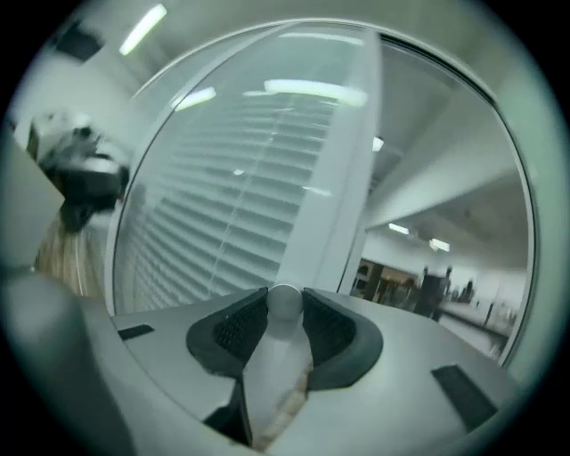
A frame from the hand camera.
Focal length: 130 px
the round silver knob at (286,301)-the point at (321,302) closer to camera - the point at (321,302)
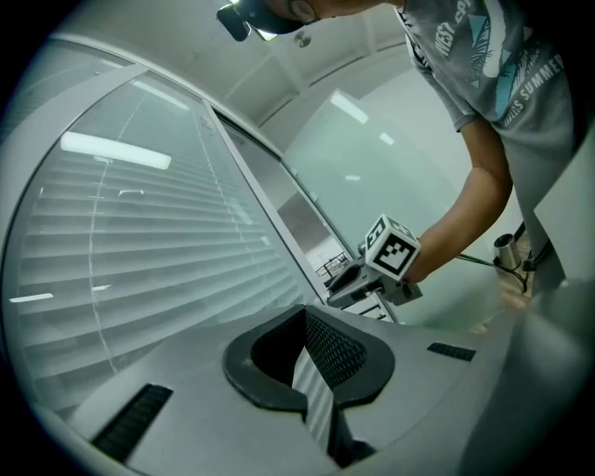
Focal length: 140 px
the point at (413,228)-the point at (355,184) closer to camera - the point at (413,228)
